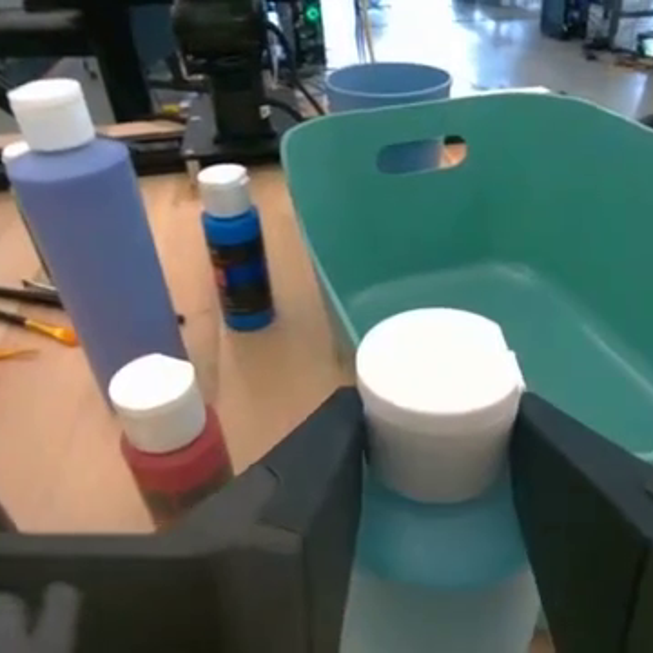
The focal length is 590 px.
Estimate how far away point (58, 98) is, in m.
0.23
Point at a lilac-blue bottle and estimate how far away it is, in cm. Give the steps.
Pixel: (73, 178)
Edge pixels: (42, 249), (143, 210)
Size in pixels = sqrt((143 - 42)^2 + (249 - 210)^2) = 108 px
Actual size: about 4.5 cm
Distance = focal length * actual size / size in pixels = 590 * 4.5 / 108 = 24.6 cm
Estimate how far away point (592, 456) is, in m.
0.08
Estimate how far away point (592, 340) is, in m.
0.35
